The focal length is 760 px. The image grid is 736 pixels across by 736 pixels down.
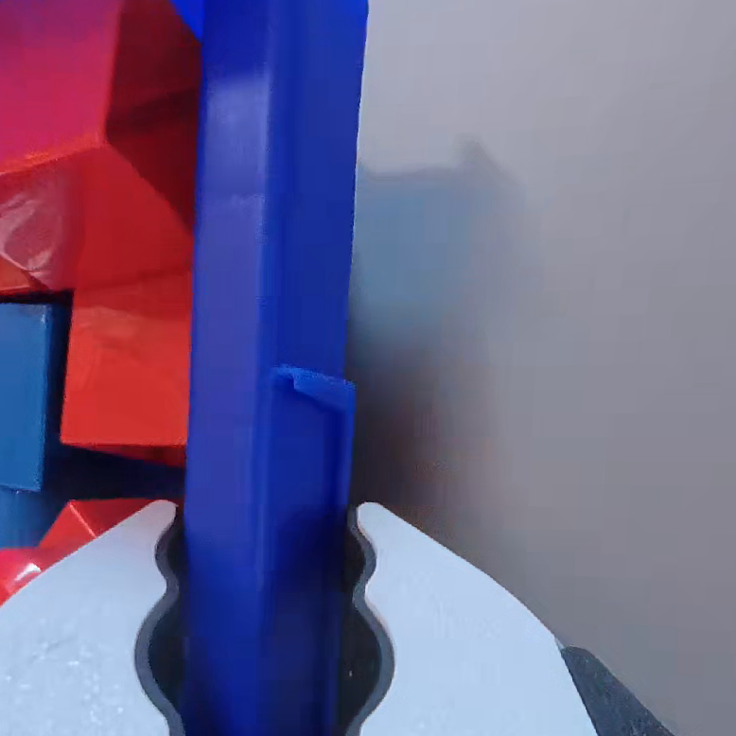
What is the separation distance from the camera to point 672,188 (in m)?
0.146

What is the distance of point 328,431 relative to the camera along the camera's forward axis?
0.411 feet

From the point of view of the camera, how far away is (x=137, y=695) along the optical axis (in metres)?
0.077

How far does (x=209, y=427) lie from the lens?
0.111 m

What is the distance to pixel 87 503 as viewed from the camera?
0.133 metres

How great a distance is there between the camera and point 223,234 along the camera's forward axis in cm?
11.5

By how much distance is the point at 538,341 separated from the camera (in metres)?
0.150

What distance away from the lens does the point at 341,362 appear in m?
0.132
